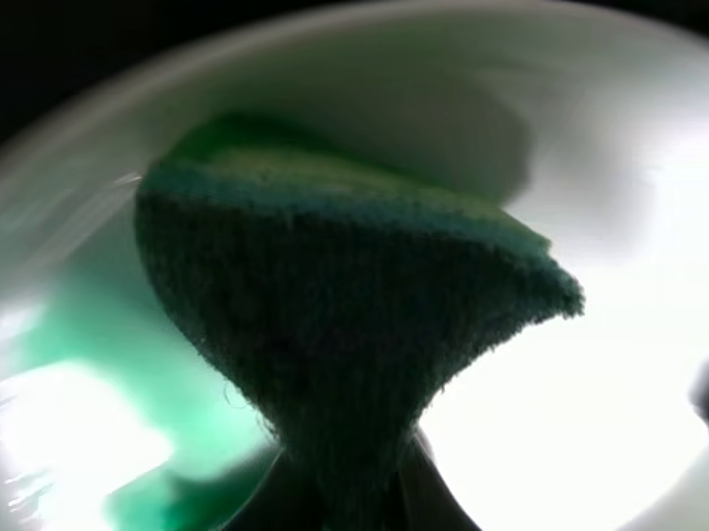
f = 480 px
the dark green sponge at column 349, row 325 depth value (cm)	7.4
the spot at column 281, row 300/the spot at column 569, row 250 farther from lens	spot at column 569, row 250
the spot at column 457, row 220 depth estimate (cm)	8.4
